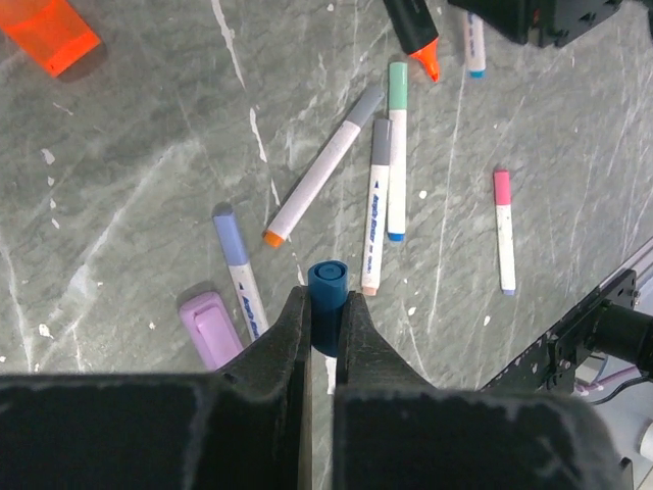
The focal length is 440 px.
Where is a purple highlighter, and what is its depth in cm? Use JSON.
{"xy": [205, 316], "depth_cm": 23.9}
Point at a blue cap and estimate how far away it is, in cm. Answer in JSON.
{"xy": [235, 252], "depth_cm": 24.9}
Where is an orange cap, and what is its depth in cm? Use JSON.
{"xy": [43, 25], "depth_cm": 17.5}
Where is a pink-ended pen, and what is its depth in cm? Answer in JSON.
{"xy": [502, 176], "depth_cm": 37.9}
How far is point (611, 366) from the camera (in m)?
0.572
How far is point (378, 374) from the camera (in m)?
0.079
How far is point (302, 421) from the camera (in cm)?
6.6
